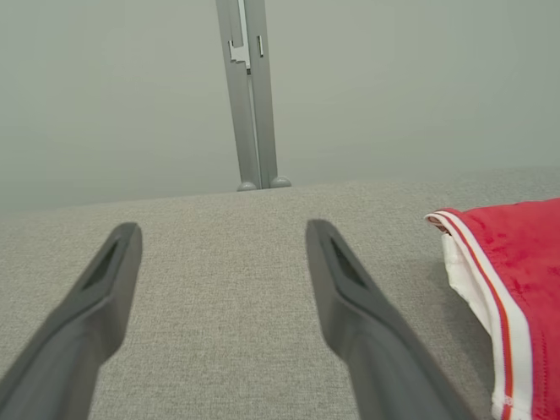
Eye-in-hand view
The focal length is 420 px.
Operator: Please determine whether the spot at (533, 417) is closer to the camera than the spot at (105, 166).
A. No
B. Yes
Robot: B
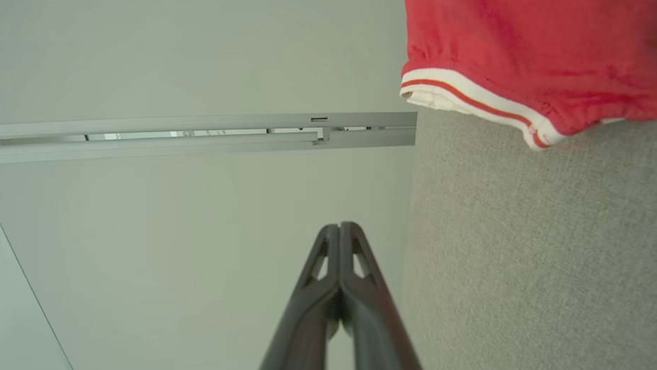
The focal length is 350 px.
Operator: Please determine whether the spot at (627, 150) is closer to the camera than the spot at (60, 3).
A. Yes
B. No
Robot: A
